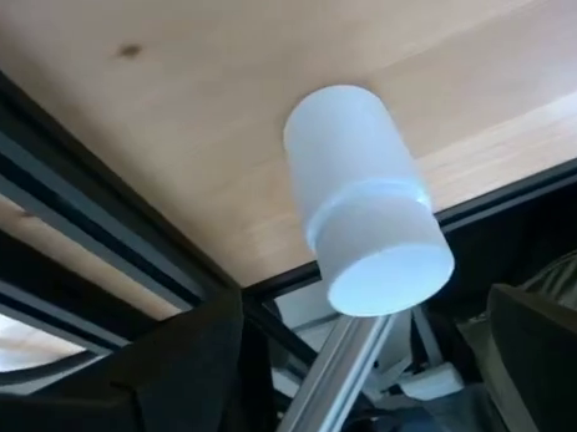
**Question:** open gripper how much for the white pill bottle located at (359, 187)?
1: 8.3 centimeters 2: 1.8 centimeters 3: 3.9 centimeters
**Answer:** 3

**Question:** Quick one: depth of the white pill bottle located at (359, 187)?
1: 7.8 centimeters 2: 11.9 centimeters
**Answer:** 2

**Question:** The white pill bottle located at (359, 187) — how long is it?
1: 8.4 centimeters 2: 5.5 centimeters 3: 3.5 centimeters
**Answer:** 1

